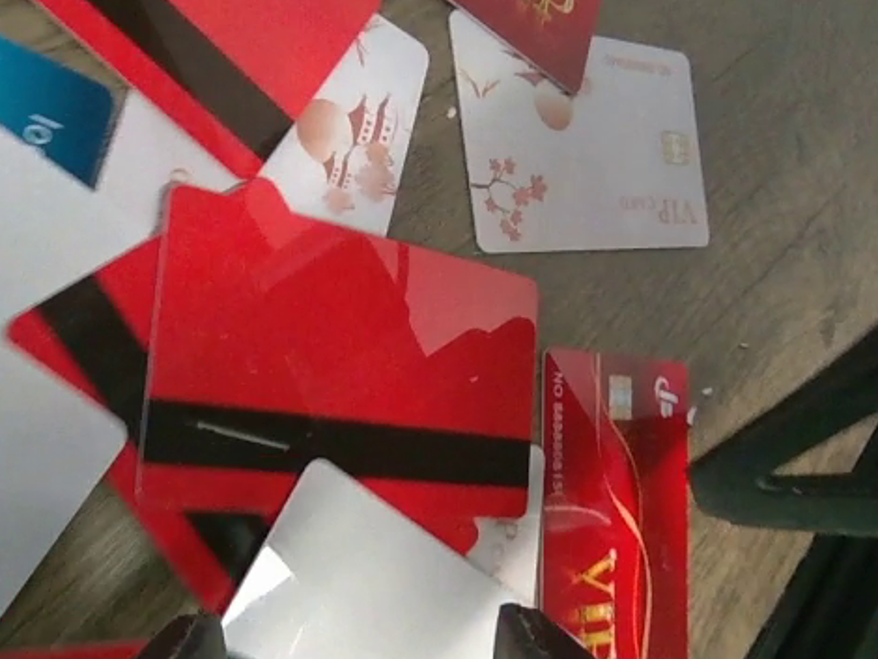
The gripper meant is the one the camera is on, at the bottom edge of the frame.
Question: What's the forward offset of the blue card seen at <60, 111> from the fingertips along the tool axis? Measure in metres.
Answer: About 0.051 m, forward only.

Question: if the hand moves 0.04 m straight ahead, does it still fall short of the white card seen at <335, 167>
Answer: yes

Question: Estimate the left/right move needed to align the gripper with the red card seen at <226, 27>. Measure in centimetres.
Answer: Best guess: 2.4 cm to the left.

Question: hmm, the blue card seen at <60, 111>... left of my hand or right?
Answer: Left, that's it.

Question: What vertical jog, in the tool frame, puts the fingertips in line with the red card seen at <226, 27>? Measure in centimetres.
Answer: In the gripper's frame, the vertical correction needed to align with the red card seen at <226, 27> is 7.6 cm up.

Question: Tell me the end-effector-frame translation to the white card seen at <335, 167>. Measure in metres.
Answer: You'd move 0.005 m to the left, 0.051 m up and 0.074 m forward.

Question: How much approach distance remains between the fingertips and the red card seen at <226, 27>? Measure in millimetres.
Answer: That'd be 74 mm.

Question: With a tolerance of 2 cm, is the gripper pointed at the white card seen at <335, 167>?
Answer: no

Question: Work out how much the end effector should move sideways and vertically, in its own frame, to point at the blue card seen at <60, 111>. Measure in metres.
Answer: To center the blue card seen at <60, 111> on the tool axis, the gripper moves 0.047 m to the left and 0.063 m up.

